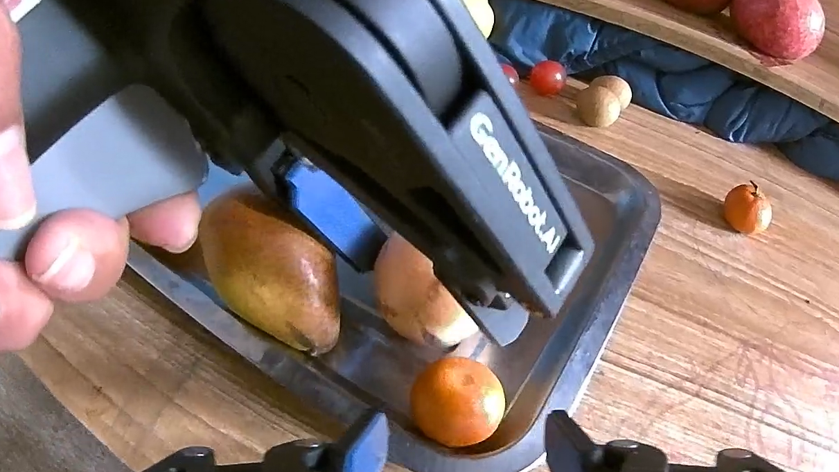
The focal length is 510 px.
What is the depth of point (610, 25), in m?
0.311
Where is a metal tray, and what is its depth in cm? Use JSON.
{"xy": [373, 365], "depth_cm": 19.7}
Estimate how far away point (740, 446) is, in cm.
18.9
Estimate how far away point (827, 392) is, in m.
0.207
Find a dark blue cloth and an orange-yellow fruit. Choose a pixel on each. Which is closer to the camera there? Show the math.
Dark blue cloth: pixel (676, 84), depth ≈ 31.9 cm
Orange-yellow fruit: pixel (457, 400), depth ≈ 16.5 cm
Comparison: 16.5 < 31.9
Closer: orange-yellow fruit
